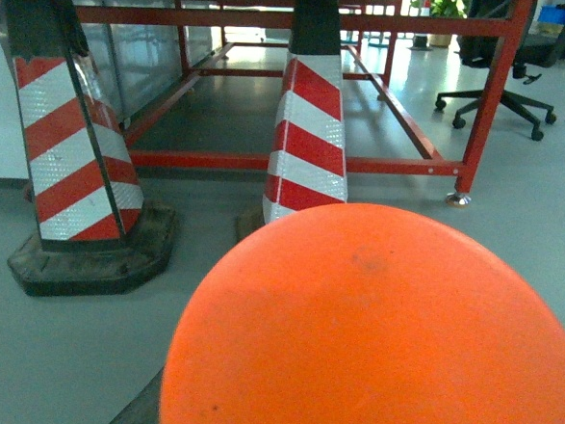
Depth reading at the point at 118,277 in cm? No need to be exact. The point at 118,277 sits about 89 centimeters away.
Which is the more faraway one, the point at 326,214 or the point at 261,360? The point at 326,214, I'd say.
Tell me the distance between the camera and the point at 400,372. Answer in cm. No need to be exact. Roughly 6 centimeters.
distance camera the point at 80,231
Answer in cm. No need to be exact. 90 centimeters.
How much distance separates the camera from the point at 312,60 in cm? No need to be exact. It's about 80 centimeters away.
